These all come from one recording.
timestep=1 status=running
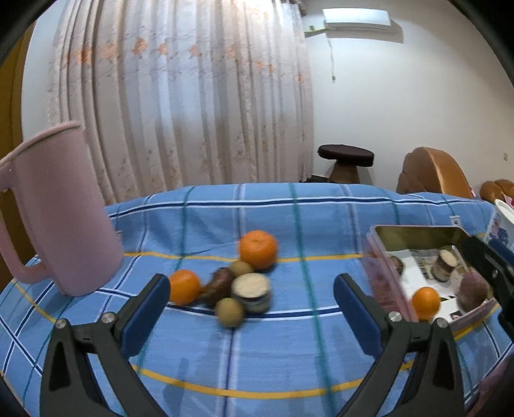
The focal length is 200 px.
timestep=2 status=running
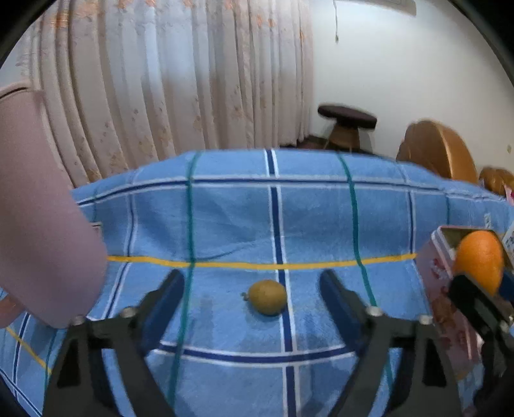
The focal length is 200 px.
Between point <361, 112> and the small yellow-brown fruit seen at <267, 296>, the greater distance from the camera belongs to point <361, 112>.
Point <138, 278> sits 158 millimeters from the camera.
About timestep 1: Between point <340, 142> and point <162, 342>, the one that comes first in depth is point <162, 342>.
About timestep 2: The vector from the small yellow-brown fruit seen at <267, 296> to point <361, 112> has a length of 2161 millimeters.
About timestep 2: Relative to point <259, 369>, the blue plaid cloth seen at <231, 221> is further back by 73 millimeters.
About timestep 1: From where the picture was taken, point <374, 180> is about 2095 millimeters away.
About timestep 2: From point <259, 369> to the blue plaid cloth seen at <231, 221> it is 127 millimeters.
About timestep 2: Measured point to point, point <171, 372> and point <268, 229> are 146 millimeters apart.
